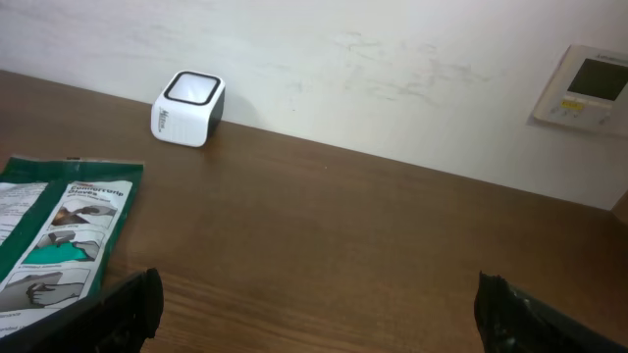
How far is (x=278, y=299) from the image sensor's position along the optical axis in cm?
29.5

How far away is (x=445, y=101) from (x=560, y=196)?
0.315m

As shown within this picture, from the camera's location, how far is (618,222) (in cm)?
59.3

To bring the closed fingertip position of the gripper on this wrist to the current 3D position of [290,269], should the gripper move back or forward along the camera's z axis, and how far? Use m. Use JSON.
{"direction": "forward", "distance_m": 0.236}

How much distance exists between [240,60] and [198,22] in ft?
0.312

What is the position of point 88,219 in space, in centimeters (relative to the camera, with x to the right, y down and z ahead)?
(-21.9, 4.3, 31.2)

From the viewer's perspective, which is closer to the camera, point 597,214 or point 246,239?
point 246,239

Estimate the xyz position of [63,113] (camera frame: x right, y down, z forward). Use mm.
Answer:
(-420, -105, 535)

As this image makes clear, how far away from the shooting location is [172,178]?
430 mm

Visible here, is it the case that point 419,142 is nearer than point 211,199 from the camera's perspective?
No

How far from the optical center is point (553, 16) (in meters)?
0.489

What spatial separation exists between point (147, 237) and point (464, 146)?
551 millimetres

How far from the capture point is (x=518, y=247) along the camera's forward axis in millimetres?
451

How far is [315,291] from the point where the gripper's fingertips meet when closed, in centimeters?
23.1

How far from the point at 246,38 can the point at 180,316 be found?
467 millimetres

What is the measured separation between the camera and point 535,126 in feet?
1.876

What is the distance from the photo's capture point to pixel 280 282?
0.313 meters

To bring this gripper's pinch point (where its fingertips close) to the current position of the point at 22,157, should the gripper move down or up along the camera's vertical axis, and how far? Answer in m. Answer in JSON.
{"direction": "up", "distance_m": 0.056}

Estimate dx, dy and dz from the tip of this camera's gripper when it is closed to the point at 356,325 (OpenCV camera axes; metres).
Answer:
(0.042, 0.101, 0.193)

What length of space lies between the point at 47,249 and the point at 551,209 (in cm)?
74.1

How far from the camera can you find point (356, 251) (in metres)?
0.376

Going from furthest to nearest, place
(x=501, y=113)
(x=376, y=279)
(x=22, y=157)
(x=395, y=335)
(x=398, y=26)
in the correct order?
(x=501, y=113) → (x=398, y=26) → (x=22, y=157) → (x=376, y=279) → (x=395, y=335)

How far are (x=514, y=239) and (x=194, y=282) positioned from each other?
0.444 metres

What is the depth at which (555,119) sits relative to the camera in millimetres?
555

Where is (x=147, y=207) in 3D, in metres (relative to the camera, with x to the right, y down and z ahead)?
(-0.191, 0.038, 0.371)

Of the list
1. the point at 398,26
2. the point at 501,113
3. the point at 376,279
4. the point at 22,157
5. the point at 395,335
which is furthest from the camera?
the point at 501,113
